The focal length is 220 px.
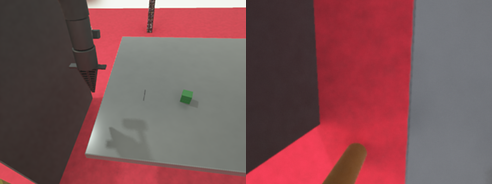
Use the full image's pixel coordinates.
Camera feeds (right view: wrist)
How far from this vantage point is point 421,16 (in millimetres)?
218

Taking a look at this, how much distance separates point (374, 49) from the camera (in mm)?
898

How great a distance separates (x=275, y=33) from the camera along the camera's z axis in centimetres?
65.9

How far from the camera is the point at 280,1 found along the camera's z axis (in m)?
0.690

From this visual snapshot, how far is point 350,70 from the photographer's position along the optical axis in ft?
3.019

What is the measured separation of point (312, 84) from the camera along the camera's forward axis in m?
0.896

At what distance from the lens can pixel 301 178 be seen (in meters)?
1.005

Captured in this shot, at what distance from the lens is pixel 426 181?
233 mm
